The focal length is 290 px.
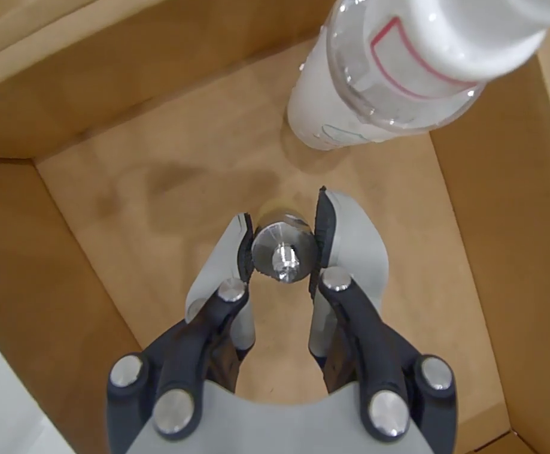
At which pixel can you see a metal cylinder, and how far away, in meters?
(283,261), 0.103 meters

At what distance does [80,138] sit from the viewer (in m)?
0.148

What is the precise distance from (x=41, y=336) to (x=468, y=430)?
27.6cm

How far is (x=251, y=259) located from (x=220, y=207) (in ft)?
0.188

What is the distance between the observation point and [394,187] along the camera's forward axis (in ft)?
0.526

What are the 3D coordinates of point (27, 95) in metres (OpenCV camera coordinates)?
(-0.086, -0.045, 0.098)

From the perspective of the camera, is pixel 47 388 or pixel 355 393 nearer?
pixel 355 393

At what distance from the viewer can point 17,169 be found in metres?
0.140

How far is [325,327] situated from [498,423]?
0.225 meters

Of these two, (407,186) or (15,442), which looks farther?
(15,442)

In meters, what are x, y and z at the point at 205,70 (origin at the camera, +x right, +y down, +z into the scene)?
(-0.034, -0.075, 0.135)

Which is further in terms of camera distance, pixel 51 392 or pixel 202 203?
pixel 202 203

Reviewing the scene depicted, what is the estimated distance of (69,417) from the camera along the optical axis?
0.117 meters

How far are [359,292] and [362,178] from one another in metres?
0.091

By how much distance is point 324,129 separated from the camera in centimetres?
9.7

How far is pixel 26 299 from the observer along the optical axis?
0.391 feet

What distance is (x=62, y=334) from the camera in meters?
0.130

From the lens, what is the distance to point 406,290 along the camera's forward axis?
0.174m
